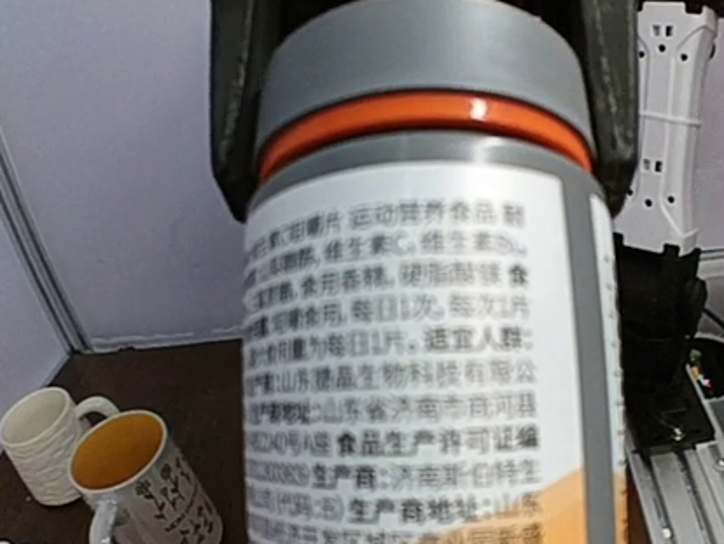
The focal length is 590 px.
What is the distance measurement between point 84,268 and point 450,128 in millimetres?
831

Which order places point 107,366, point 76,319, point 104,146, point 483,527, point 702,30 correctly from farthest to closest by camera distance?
point 76,319, point 107,366, point 104,146, point 702,30, point 483,527

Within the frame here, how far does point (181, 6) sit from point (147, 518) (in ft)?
1.709

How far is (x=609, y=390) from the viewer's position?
0.060m

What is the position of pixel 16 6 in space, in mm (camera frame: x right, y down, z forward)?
(-446, -335, 615)

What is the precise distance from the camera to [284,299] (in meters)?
0.063

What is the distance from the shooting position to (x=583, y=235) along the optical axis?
0.062 metres

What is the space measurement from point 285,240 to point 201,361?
67.7 centimetres

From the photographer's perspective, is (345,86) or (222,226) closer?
(345,86)

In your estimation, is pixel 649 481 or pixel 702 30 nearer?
pixel 702 30

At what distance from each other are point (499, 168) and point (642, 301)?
41.2cm

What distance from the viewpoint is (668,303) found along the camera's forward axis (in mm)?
403

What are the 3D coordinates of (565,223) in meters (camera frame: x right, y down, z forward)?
(0.022, -0.005, 0.061)

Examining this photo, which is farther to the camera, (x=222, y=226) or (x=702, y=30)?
(x=222, y=226)

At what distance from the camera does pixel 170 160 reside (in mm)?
691

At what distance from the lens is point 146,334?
0.826 meters

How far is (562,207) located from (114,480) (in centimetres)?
46.9

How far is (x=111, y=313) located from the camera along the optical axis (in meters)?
0.818

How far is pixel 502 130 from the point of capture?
2.50 inches

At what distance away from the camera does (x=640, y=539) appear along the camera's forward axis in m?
0.364

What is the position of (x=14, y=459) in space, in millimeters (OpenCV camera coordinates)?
(-350, 179, 500)

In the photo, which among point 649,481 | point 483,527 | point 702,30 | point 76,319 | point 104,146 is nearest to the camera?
point 483,527

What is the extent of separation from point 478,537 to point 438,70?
49 millimetres
